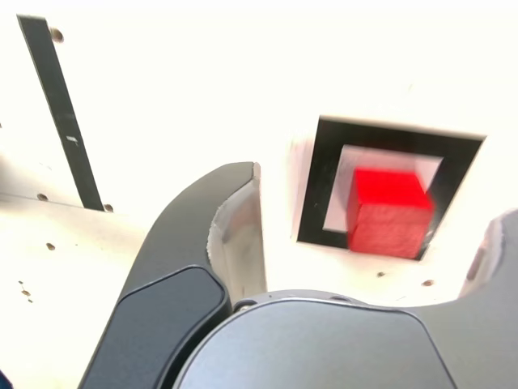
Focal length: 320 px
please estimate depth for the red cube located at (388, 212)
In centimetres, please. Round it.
18 cm
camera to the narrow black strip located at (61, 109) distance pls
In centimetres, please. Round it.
22 cm
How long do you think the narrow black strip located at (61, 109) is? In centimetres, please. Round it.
15 cm
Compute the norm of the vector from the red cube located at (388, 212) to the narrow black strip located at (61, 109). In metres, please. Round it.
0.23 m
